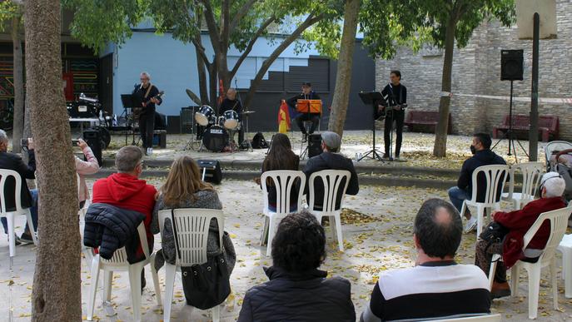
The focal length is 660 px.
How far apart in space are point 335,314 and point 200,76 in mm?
15899

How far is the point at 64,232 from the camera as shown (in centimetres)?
327

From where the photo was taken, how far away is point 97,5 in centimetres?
1318

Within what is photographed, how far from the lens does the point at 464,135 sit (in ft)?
66.8

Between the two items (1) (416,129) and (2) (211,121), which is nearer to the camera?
(2) (211,121)

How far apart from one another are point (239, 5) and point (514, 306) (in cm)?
1367

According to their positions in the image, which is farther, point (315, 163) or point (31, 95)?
point (315, 163)

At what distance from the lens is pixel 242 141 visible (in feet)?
49.5

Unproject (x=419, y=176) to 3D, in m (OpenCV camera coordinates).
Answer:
(2.27, 0.27, 11.25)

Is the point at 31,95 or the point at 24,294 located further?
the point at 24,294

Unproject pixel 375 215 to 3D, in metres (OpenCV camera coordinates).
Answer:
(1.14, 0.70, 8.35)

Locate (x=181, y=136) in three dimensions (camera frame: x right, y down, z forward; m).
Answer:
(-3.05, -0.71, 19.33)

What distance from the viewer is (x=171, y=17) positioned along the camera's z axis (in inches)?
528

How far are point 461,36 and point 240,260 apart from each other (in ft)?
28.6

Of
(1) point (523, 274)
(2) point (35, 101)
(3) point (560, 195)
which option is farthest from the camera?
(1) point (523, 274)

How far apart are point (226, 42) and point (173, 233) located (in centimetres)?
1269

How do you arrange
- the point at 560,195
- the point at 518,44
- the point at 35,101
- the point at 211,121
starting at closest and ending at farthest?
the point at 35,101 < the point at 560,195 < the point at 211,121 < the point at 518,44

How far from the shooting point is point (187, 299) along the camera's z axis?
425 centimetres

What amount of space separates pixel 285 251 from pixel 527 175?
17.2 ft

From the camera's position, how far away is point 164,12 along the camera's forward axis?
13375mm

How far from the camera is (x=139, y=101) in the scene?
43.8 feet

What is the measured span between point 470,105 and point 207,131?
967 cm

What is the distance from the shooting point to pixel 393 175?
11.5 metres
